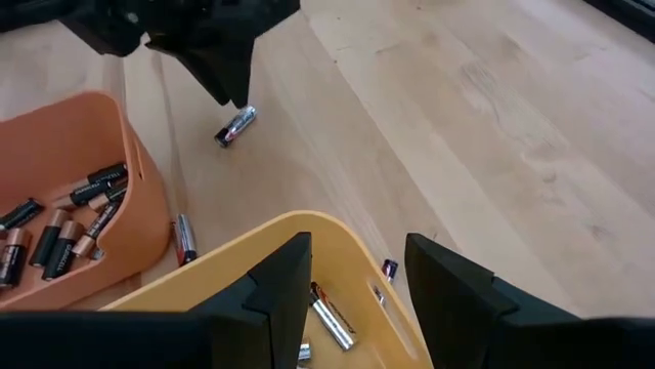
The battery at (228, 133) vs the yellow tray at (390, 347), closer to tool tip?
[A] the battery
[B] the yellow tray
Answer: B
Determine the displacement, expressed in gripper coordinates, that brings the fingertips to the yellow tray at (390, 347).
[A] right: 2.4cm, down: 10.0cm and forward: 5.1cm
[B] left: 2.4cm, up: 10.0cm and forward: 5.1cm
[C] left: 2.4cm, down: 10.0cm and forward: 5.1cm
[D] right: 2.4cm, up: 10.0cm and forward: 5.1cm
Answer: A
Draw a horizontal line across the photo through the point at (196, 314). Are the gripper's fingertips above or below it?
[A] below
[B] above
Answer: B
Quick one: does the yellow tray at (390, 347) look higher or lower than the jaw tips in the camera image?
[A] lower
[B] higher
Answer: A
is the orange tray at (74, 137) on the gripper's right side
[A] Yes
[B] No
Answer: B
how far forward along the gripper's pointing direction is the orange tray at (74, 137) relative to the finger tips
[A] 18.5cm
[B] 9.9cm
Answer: A
